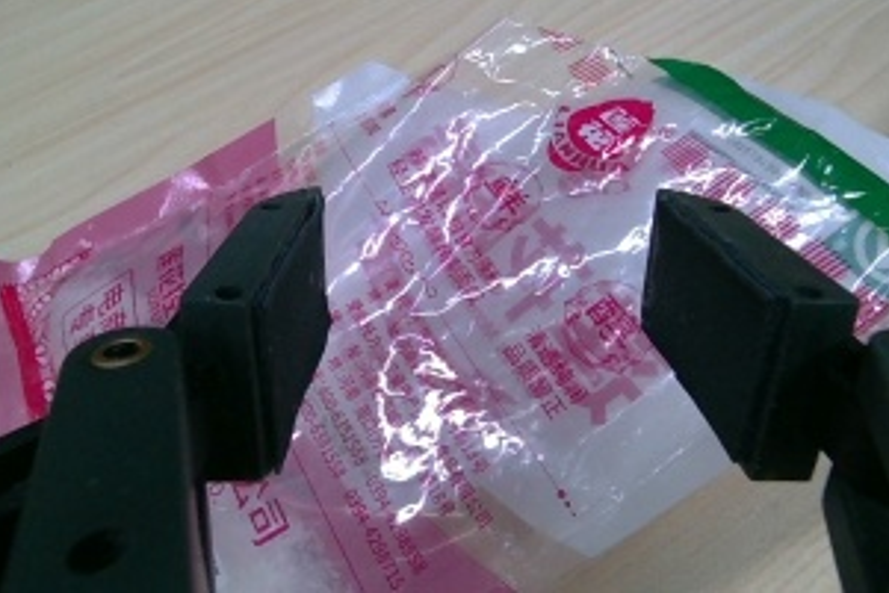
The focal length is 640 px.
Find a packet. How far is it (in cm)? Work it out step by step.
Position in the image: (503, 438)
Edge pixels: (407, 90), (626, 532)
Size in the image = sqrt((626 - 407)^2 + (532 - 90)^2) = 493 px
True size ≈ 11.3 cm
Distance from the camera = focal length * true size / size in the image = 640 * 11.3 / 493 = 14.7 cm
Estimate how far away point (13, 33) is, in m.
0.284
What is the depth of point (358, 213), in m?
0.159
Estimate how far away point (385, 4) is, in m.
0.267
